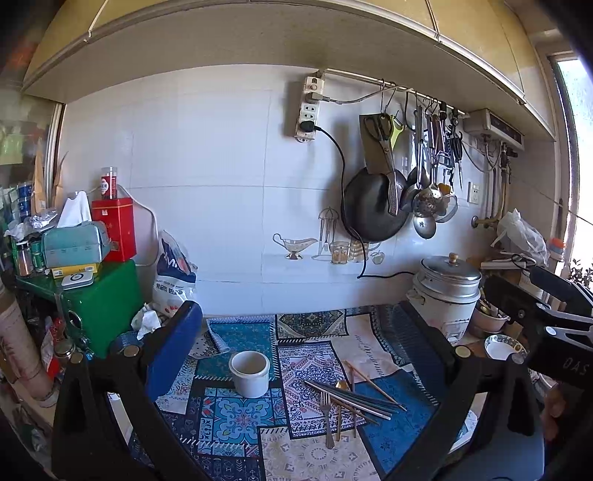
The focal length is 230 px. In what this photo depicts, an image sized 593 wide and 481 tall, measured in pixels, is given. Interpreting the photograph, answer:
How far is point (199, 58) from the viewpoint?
1.484 feet

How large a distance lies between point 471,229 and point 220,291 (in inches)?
40.15

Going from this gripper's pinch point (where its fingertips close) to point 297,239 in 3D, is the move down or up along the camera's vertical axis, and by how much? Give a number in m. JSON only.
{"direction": "up", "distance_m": 0.032}

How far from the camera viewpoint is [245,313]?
716 millimetres

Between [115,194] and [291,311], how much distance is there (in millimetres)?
692

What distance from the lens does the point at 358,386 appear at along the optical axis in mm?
484

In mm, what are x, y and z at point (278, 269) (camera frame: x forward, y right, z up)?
(695, -57, -97)

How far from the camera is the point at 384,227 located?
2.095 ft

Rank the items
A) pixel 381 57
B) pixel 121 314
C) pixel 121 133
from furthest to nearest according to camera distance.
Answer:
1. pixel 121 133
2. pixel 121 314
3. pixel 381 57

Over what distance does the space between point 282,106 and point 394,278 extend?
2.246 feet

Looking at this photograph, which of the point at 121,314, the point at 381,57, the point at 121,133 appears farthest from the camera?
the point at 121,133

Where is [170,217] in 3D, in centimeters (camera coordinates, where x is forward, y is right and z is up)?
(61.1, -38.1, 6.3)

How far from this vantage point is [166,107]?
52.7cm

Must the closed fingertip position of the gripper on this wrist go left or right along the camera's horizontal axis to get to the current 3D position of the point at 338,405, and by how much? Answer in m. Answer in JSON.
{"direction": "right", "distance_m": 0.098}

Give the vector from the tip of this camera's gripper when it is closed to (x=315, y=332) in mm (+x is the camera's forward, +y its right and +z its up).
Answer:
(596, 62, -284)

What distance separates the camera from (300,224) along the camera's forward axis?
2.199ft

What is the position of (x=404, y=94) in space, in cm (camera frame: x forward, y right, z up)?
(59.1, 36.0, 48.3)

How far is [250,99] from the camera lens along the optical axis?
561 mm

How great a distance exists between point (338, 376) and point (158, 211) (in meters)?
0.704

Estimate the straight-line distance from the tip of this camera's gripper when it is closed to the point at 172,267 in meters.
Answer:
0.512

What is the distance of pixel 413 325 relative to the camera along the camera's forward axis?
0.089 meters

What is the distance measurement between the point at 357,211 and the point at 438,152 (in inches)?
13.06

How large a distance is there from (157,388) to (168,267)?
1.788ft

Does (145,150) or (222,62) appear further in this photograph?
(145,150)

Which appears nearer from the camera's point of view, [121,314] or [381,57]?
[381,57]

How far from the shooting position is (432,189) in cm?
58.9

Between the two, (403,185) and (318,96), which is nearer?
(318,96)
